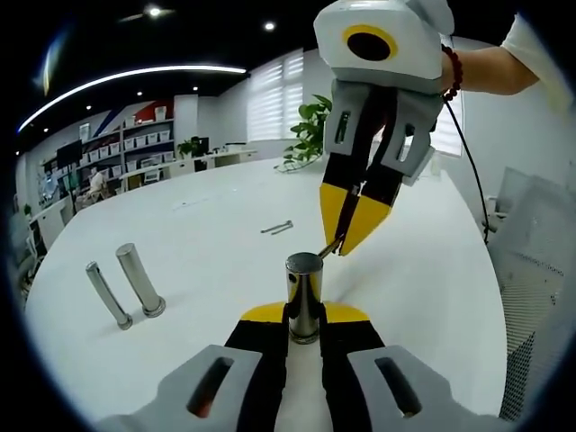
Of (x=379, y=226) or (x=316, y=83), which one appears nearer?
(x=379, y=226)

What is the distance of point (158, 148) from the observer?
3.685 meters

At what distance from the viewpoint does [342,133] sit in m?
0.123

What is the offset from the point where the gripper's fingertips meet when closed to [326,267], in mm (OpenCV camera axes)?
(23, -8, 79)

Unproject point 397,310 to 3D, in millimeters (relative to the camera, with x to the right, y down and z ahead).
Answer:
(81, 76, 133)

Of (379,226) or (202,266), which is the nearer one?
(202,266)

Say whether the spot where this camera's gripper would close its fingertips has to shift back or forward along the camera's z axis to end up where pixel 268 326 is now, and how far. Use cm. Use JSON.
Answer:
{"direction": "back", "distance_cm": 3.9}

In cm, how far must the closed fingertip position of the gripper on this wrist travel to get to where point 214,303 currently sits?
8.5

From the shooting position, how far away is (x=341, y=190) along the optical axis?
0.122 metres

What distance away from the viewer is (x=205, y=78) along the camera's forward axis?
3.667m

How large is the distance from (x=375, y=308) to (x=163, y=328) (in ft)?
0.587

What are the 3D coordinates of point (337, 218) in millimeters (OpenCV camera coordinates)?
(24, -1, 126)

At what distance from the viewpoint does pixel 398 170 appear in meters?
0.101

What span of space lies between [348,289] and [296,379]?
0.316 ft

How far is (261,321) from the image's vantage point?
0.262 ft

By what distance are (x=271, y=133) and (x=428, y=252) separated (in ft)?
12.757

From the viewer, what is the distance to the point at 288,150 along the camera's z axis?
2.800 feet

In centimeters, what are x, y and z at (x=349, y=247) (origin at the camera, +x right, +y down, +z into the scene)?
(3.3, 1.9, 12.4)

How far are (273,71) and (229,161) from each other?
2.141 m

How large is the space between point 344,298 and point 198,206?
1.196ft

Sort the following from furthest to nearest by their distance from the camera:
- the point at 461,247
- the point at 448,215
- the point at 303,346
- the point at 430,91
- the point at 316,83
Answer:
the point at 316,83 > the point at 448,215 > the point at 461,247 > the point at 303,346 > the point at 430,91

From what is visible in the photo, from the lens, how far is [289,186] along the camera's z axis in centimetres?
52.3

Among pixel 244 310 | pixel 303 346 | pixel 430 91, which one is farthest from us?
pixel 244 310

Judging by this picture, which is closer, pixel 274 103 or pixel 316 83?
pixel 316 83

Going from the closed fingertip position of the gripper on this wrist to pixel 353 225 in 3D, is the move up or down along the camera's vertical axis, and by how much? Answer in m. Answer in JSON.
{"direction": "up", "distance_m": 0.055}

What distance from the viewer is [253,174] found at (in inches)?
28.88

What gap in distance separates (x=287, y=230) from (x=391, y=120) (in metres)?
0.205
